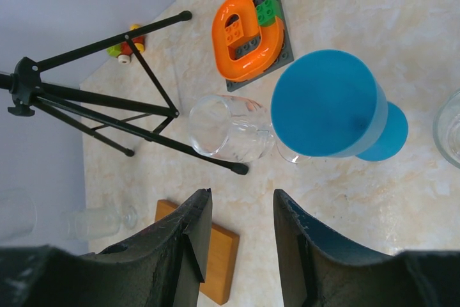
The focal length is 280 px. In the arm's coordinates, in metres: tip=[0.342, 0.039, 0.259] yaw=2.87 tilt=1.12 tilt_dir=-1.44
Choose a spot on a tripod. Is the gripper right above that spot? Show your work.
Tripod: pixel (41, 95)
Where the gripper would land: (367, 189)
Offset right in the picture ≈ -0.323 m
Offset up in the picture ≈ 0.118 m
Picture right, in the arm's axes = (cos(yaw), sin(yaw)) = (cos(2.87), sin(2.87)) = (-0.963, 0.268)
Picture up, in the arm's axes = (-sin(yaw), cos(yaw)) = (-0.268, -0.963)
Move = offset right · picture right + offset up · picture up = -0.323 · (-0.963, 0.268) + 0.118 · (-0.268, -0.963) = (0.279, -0.200) m
Target = tip + move = (0.342, 0.039) + (0.279, -0.200) = (0.621, -0.161) m
Length of the move = √(0.279² + (-0.200)²) = 0.343 m
Lined up (within 0.02 m)? 0.343 ≥ 0.02, so no
